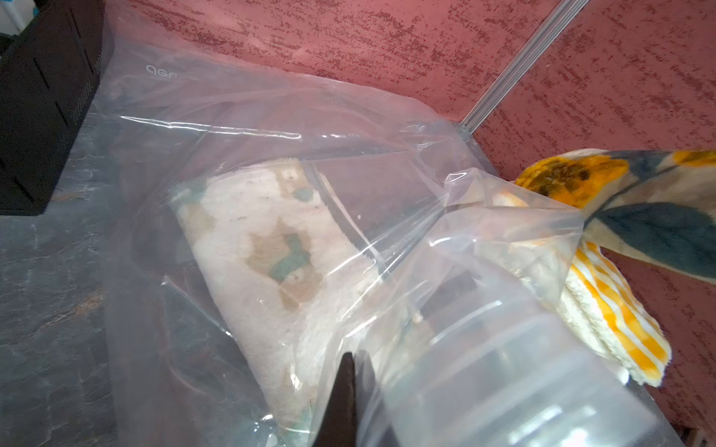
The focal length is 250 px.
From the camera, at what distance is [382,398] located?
0.072 meters

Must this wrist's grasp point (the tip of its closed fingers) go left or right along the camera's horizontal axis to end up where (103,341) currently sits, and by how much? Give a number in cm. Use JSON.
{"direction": "left", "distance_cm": 18.4}

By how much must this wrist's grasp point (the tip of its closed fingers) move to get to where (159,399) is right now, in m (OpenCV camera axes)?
(-0.140, 0.069, 0.083)

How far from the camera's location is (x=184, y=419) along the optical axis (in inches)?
7.02

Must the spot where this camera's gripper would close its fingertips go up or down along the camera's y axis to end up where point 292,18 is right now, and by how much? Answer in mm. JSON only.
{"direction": "up", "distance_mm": 361}

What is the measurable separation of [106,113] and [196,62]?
156 mm

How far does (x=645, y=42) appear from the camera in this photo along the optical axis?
0.463m

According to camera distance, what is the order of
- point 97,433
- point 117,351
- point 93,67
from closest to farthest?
point 97,433, point 117,351, point 93,67

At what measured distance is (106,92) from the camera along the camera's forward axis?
28.7 cm

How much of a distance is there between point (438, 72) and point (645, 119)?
15.51 inches

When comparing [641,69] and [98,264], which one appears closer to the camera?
[98,264]

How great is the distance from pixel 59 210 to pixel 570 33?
0.891m

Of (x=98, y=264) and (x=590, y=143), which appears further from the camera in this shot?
(x=590, y=143)

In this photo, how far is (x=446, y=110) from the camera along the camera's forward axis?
2.261 ft

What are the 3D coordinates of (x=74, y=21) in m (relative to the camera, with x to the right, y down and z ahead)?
(-0.269, -0.180, 0.239)

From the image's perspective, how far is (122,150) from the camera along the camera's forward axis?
10.24 inches

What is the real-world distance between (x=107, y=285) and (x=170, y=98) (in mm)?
233

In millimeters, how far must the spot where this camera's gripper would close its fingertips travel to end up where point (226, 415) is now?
161

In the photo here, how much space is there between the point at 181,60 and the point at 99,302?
0.330 metres

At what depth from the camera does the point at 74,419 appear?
159 mm

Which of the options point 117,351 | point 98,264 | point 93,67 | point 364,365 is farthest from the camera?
point 93,67

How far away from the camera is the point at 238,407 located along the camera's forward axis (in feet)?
0.637

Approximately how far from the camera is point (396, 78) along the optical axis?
55.7 centimetres

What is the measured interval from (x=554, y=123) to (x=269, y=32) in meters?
0.637

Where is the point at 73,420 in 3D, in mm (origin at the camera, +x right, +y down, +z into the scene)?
(-179, 118, 158)

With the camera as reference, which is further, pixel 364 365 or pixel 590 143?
pixel 590 143

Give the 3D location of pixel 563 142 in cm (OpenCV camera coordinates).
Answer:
(47.6, -17.0, 57.3)
